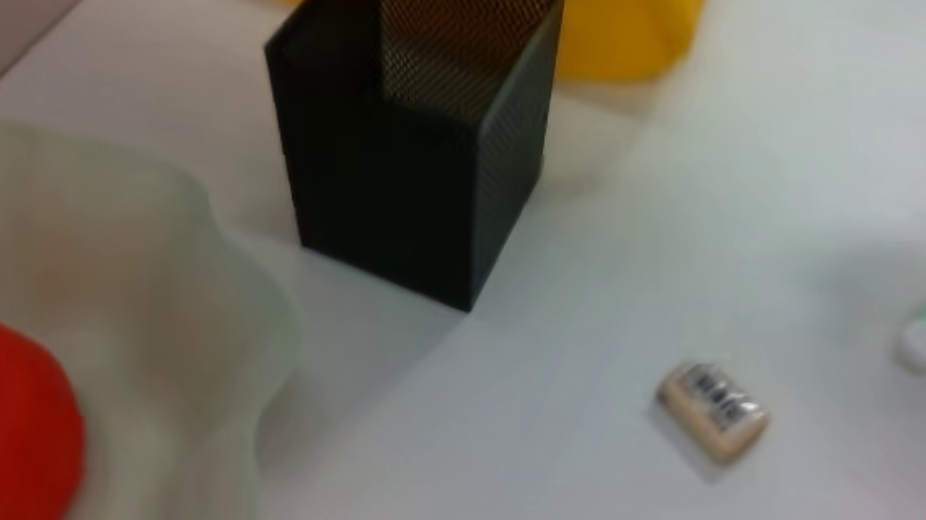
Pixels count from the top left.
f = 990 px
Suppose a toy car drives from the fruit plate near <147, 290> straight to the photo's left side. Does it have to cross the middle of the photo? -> no
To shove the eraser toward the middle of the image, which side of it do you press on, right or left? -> right
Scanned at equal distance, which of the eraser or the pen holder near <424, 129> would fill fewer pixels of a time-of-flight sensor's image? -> the eraser
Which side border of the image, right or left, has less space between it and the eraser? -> right
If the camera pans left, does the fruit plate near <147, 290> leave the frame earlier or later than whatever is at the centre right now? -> later
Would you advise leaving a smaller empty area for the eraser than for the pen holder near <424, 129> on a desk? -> yes
